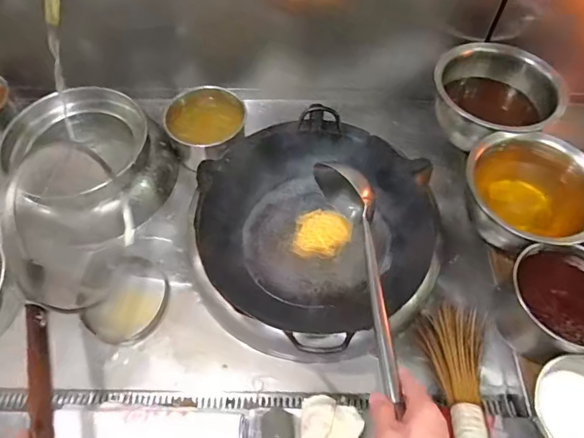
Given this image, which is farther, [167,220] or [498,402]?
[167,220]

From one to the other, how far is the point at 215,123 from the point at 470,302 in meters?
0.72

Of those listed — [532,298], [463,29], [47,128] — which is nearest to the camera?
[532,298]

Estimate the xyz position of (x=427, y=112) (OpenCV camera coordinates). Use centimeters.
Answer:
(33.1, -26.0, 107.0)

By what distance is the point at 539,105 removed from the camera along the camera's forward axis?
0.97 m

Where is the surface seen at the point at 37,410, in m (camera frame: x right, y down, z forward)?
(-0.328, 0.247, 0.565)

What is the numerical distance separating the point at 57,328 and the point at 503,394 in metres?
0.84

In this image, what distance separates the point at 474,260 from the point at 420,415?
54.7cm

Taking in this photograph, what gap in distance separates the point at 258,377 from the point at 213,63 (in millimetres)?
920

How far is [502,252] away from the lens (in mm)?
903

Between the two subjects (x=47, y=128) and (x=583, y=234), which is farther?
(x=47, y=128)

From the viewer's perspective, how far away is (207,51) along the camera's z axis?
128.5 cm

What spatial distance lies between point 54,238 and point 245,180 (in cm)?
43.9

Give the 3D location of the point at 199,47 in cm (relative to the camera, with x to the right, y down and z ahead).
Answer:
(-26.7, -49.9, 126.9)

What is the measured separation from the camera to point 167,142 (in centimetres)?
106.4

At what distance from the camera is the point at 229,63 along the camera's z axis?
51.97 inches

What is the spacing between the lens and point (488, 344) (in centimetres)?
87.0

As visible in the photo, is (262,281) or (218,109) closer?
(262,281)

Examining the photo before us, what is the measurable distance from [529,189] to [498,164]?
3.42 inches

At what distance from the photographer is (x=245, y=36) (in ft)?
4.19

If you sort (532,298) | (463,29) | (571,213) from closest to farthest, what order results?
(532,298), (571,213), (463,29)

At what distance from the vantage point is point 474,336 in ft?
2.63

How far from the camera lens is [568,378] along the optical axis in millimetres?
752
